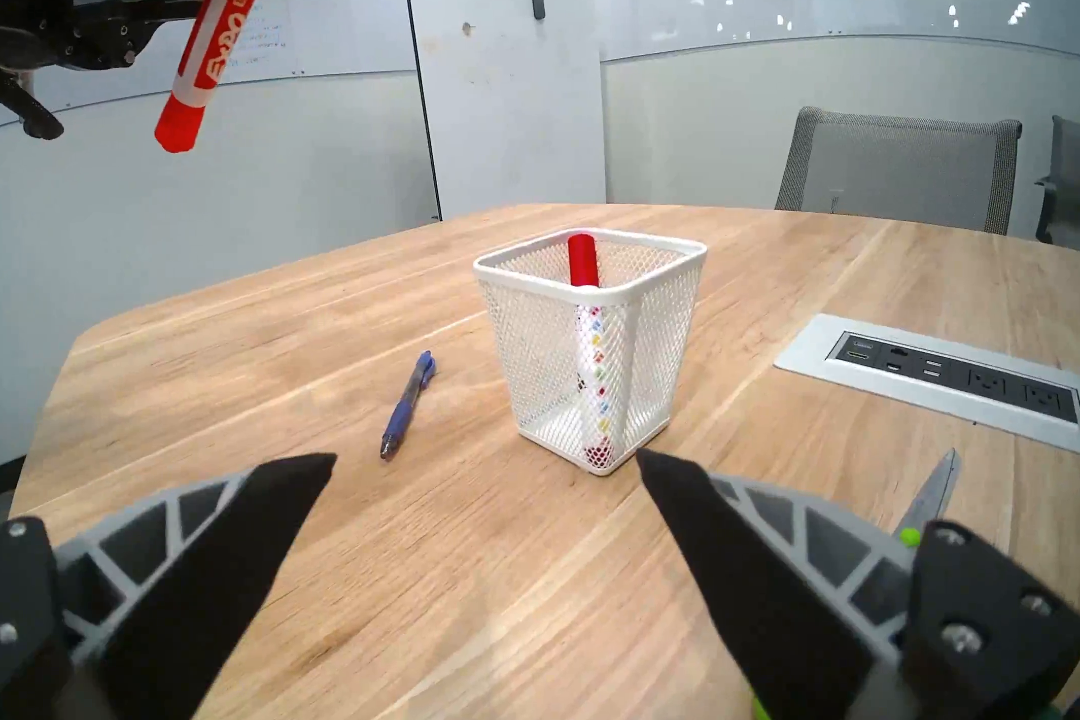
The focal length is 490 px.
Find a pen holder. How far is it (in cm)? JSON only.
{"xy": [593, 365], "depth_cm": 22.6}
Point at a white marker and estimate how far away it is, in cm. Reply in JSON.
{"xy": [223, 22], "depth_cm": 16.5}
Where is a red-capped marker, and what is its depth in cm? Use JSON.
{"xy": [583, 261], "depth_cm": 29.6}
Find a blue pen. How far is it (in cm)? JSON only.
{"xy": [406, 404], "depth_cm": 33.8}
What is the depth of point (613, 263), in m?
0.299
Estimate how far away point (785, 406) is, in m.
0.296
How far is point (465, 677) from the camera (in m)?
0.167
